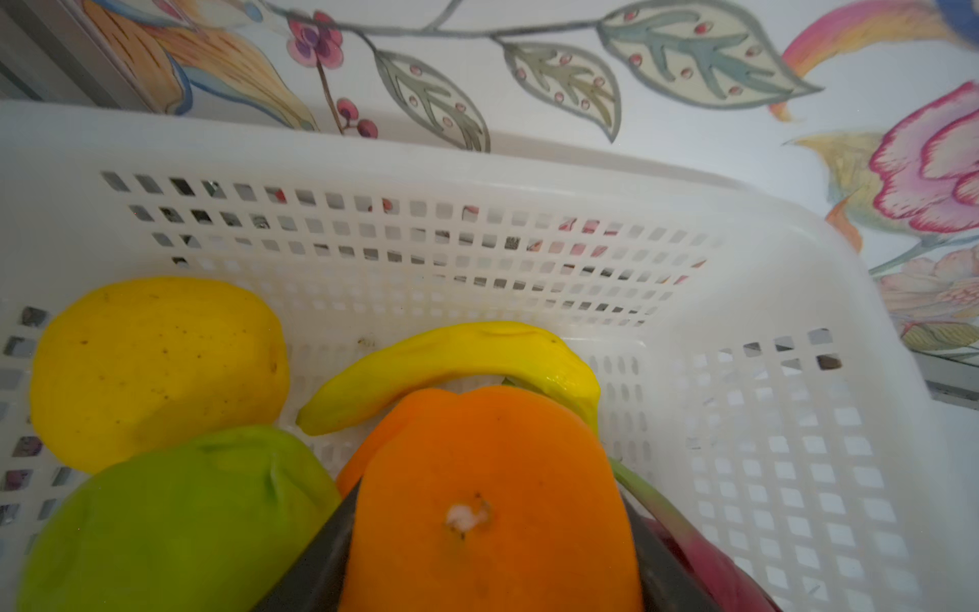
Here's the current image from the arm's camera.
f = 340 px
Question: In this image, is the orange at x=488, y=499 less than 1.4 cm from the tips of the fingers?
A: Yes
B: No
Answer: B

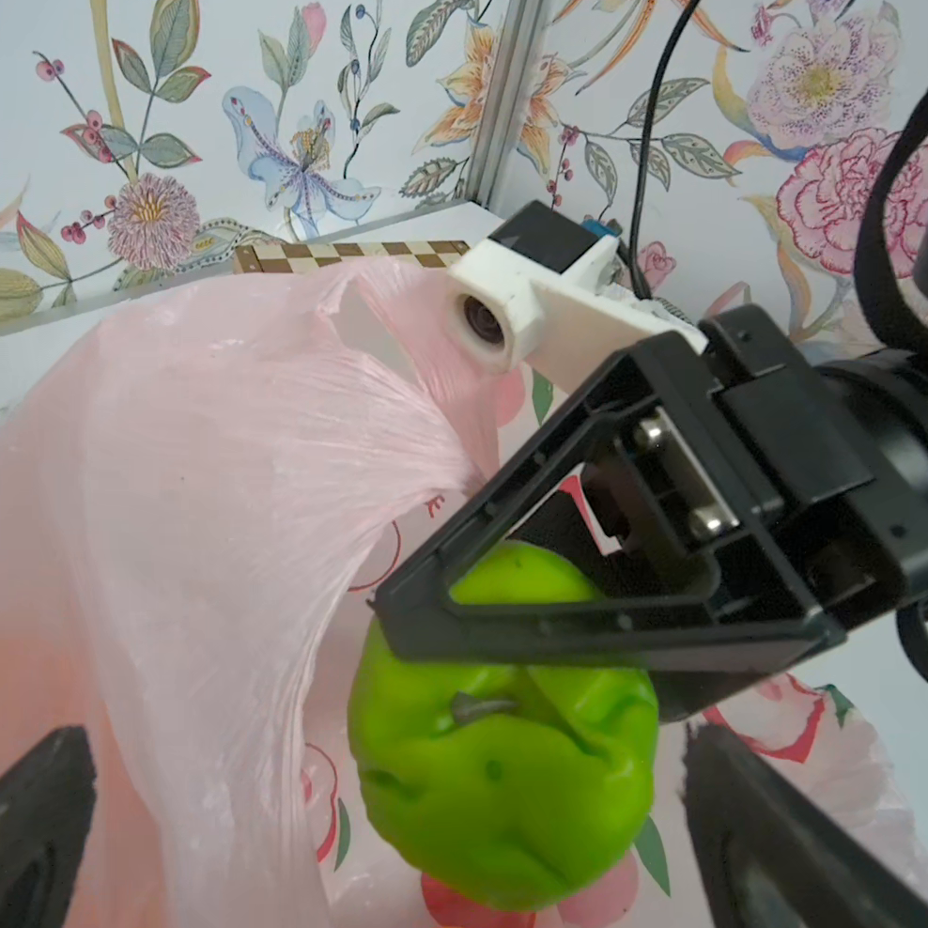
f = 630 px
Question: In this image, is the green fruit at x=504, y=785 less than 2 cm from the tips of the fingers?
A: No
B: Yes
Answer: A

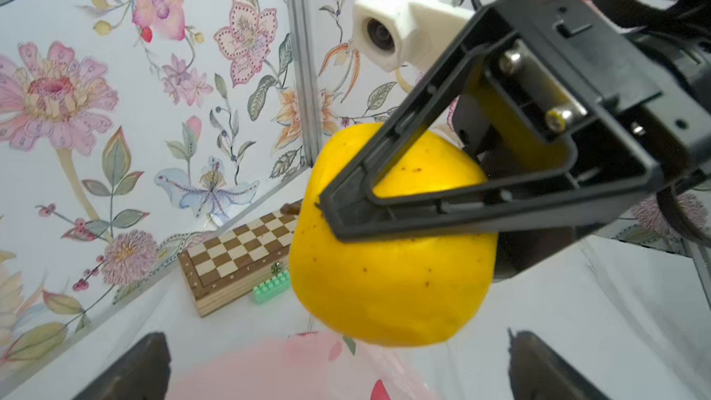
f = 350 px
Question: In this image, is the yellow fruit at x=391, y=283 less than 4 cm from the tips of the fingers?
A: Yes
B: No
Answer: A

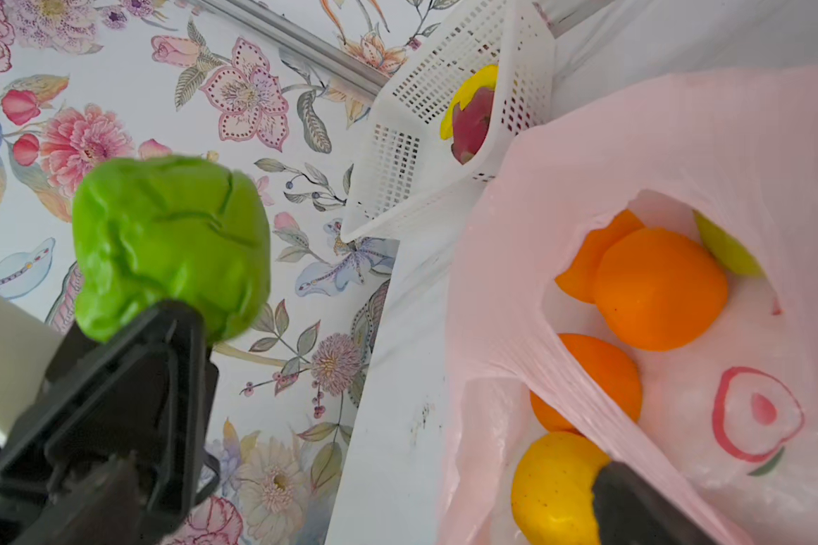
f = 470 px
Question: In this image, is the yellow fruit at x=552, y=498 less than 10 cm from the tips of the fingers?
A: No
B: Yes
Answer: A

